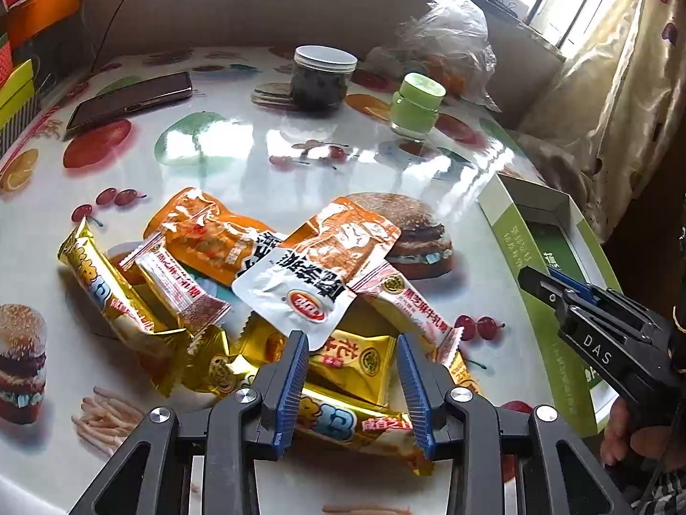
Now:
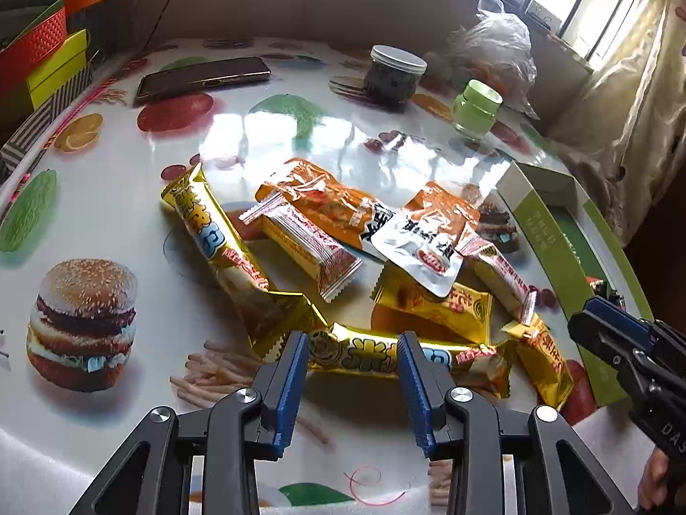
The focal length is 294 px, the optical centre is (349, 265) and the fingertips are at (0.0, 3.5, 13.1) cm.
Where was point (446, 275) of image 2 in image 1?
[324, 322]
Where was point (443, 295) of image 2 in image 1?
[315, 348]
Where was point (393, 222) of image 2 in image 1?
[270, 257]
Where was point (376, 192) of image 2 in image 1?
[272, 216]
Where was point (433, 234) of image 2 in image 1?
[317, 269]
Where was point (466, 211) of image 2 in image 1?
[380, 230]
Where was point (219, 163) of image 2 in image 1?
[119, 200]
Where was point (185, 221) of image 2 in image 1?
[77, 277]
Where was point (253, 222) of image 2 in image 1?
[131, 267]
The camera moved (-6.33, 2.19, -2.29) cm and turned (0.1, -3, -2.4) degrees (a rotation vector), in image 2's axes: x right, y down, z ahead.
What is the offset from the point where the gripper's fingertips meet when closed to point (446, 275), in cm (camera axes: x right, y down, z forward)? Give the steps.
Same point in image 1: (324, 322)
Lens distortion: small
With the camera's turn undone = (324, 322) rotated by (-0.1, 3, 2.4) degrees = (337, 322)
Shift in x = 337 - 446 = -109 px
Pixels from centre = 337 - 349 = -12 px
Depth = (focal length · move right - pixels from centre · move ahead) / shift = (294 · (-6.33) - (-12) · (-2.29)) / (-109) = (-1861.02 - 27.48) / (-109) = -1888.5 / (-109) = 17.3 cm
Right of the camera ≈ 5.9 cm
Down from the camera ≈ 0.6 cm
Offset = (right, down, depth) - fingertips = (5.9, 0.6, 17.3) - (0.0, 3.5, 13.1) = (5.9, -2.9, 4.2) cm
Would closing now pinch that exact spot? no
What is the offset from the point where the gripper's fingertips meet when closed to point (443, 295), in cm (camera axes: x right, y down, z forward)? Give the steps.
Same point in image 1: (315, 348)
Lens distortion: small
With the camera's turn undone = (315, 348) rotated by (-0.1, 3, 2.4) degrees = (327, 347)
Shift in x = 327 - 443 = -116 px
Pixels from centre = 327 - 349 = -22 px
Depth = (focal length · move right - pixels from centre · move ahead) / shift = (294 · (-6.33) - (-22) · (-2.29)) / (-116) = (-1861.02 - 50.38) / (-116) = -1911.4 / (-116) = 16.5 cm
Right of the camera ≈ 5.5 cm
Down from the camera ≈ 1.7 cm
Offset = (right, down, depth) - fingertips = (5.5, 1.7, 16.5) - (0.0, 3.5, 13.1) = (5.5, -1.8, 3.4) cm
Would closing now pinch that exact spot? no
